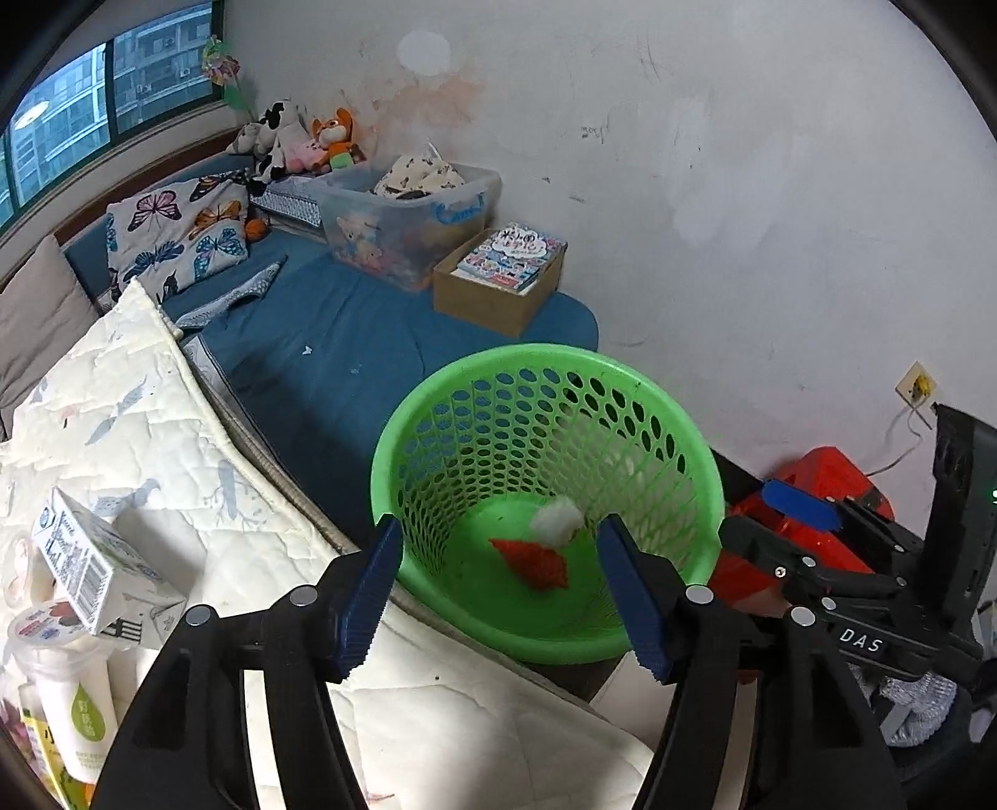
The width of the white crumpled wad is 7 centimetres.
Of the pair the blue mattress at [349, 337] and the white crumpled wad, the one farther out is the blue mattress.
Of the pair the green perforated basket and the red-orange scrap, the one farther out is the red-orange scrap.
